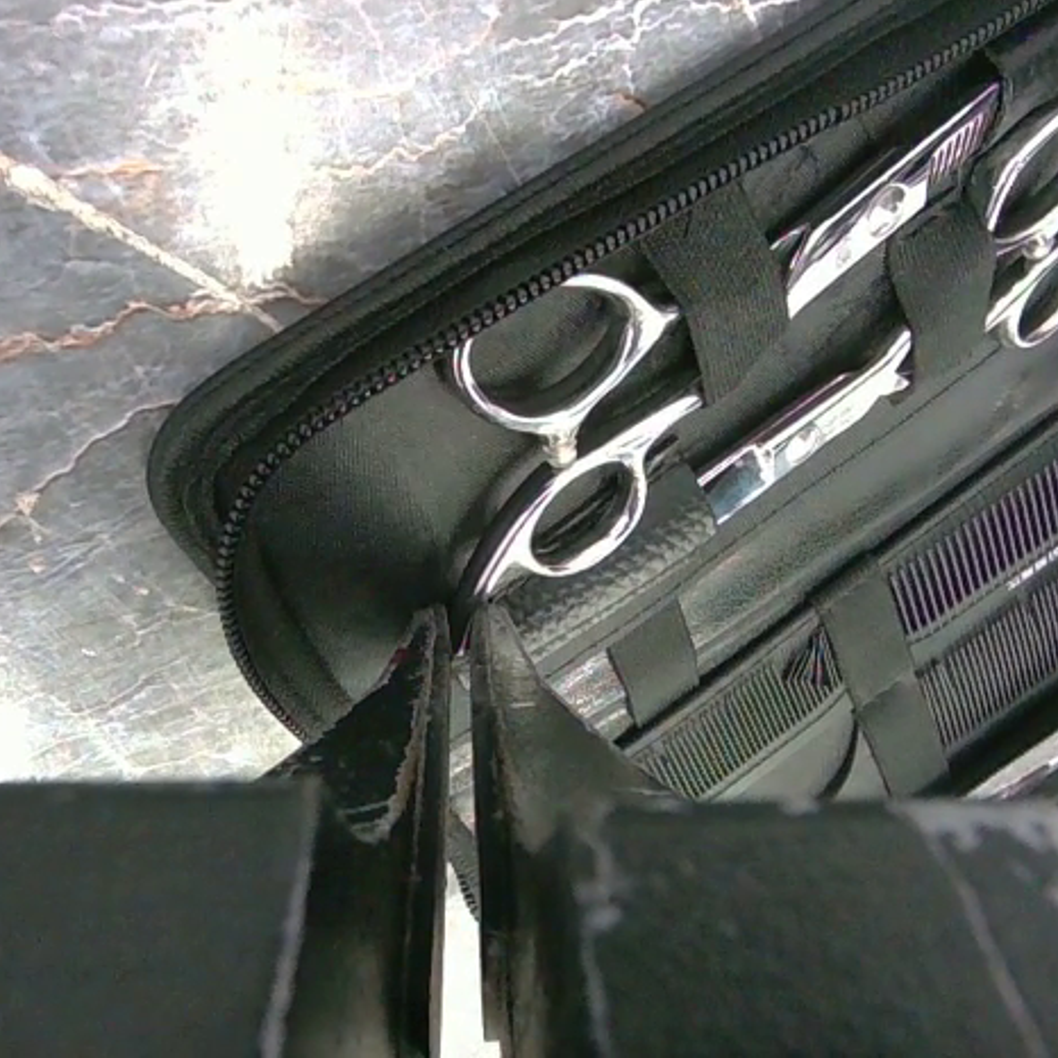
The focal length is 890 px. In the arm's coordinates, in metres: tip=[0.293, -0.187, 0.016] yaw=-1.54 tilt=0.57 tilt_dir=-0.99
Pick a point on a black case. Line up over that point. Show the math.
Black case: pixel (328, 477)
Where the gripper would land: (464, 627)
Gap right in the image ~ -0.019 m
Gap up in the image ~ 0.032 m
Image right, in the arm's axes = (cos(yaw), sin(yaw)) = (cos(-1.54), sin(-1.54)) = (0.031, -1.000)
Image up, in the arm's axes = (-sin(yaw), cos(yaw)) = (1.000, 0.031)
Move = gap right * image right + gap up * image up = -0.019 * (0.031, -1.000) + 0.032 * (1.000, 0.031) = (0.031, 0.020) m
New position = tip + move = (0.293, -0.187) + (0.031, 0.020) = (0.324, -0.167) m
Distance to move = sqrt(0.031**2 + 0.020**2) = 0.037 m
Already lined up (within 0.02 m)? 0.037 >= 0.02, so no
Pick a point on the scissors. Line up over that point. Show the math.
Scissors: pixel (1054, 264)
Where the gripper would land: (464, 627)
Gap right in the image ~ 0.133 m
Gap up in the image ~ 0.040 m
Image right, in the arm's axes = (cos(yaw), sin(yaw)) = (cos(-1.54), sin(-1.54)) = (0.031, -1.000)
Image up, in the arm's axes = (-sin(yaw), cos(yaw)) = (1.000, 0.031)
Move = gap right * image right + gap up * image up = 0.133 * (0.031, -1.000) + 0.040 * (1.000, 0.031) = (0.044, -0.132) m
New position = tip + move = (0.293, -0.187) + (0.044, -0.132) = (0.337, -0.319) m
Distance to move = sqrt(0.044**2 + (-0.132)**2) = 0.139 m
Already lined up (within 0.02 m)? 0.139 >= 0.02, so no
